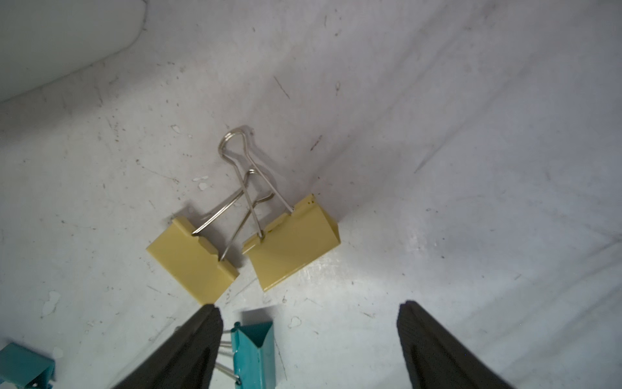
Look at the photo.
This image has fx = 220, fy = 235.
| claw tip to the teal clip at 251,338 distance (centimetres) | 6.4 |
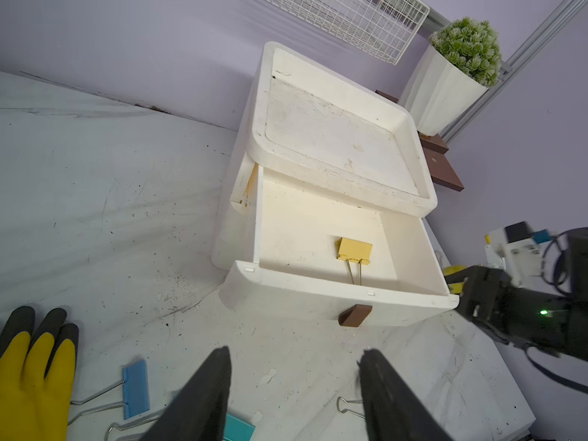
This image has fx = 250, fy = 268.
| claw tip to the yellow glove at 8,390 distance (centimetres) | 34.0 |
